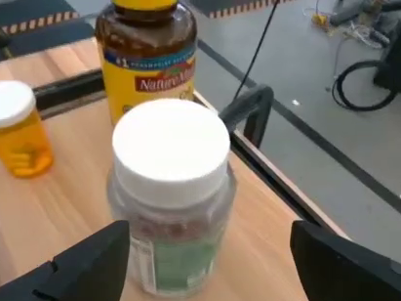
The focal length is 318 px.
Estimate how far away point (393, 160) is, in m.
1.493
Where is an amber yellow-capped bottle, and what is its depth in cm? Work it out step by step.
Pixel: (146, 54)
Edges: (101, 64), (196, 46)
Size in the image = √((196 - 101)² + (64 - 46)²) = 97 px
Actual size ≈ 6.8 cm
Depth = focal length × actual size / size in the image = 318 × 6.8 / 97 = 22.3 cm
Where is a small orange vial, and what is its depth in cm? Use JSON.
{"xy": [14, 127], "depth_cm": 22.1}
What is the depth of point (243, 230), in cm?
23.6
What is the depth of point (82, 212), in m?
0.241
